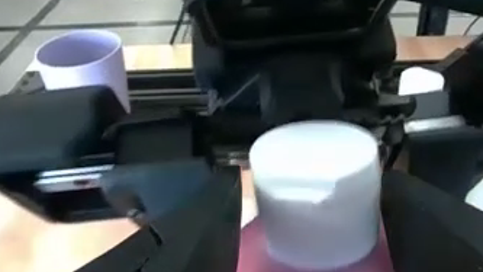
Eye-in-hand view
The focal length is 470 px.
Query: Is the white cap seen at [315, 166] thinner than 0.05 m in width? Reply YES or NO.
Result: YES
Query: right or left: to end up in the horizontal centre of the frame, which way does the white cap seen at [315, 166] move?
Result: left
